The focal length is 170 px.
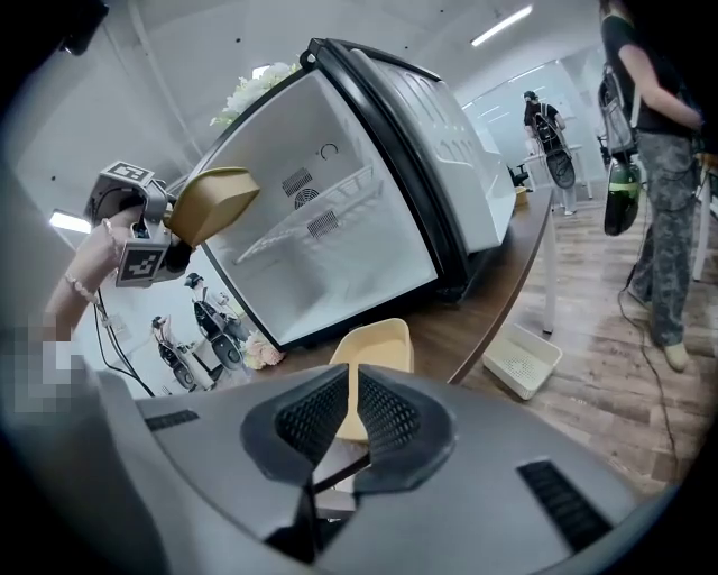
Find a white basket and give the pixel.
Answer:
(522, 361)

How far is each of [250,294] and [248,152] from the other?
31.9 cm

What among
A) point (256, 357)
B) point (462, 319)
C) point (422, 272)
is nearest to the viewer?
point (462, 319)

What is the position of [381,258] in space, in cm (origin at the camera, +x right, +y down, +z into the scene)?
(7.2, -6.8, 47.9)

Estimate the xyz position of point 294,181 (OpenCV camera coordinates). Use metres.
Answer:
(-0.178, -0.289, 0.428)

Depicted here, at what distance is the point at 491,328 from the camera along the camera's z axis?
0.623ft

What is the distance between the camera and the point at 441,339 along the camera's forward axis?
223mm

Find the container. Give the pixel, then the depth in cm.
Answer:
(214, 201), 16.0 cm

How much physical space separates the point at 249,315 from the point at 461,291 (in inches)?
16.98

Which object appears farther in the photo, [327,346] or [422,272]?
[327,346]

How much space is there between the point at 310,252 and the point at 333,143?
318 mm

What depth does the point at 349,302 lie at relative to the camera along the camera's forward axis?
14.49 inches

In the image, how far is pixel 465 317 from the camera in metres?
0.231

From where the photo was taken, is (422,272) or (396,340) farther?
(422,272)

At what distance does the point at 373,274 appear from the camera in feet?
1.443

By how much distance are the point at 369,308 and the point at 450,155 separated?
0.328 metres

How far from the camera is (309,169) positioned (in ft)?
1.351

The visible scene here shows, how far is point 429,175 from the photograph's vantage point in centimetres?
18.8

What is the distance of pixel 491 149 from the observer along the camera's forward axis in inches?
12.31
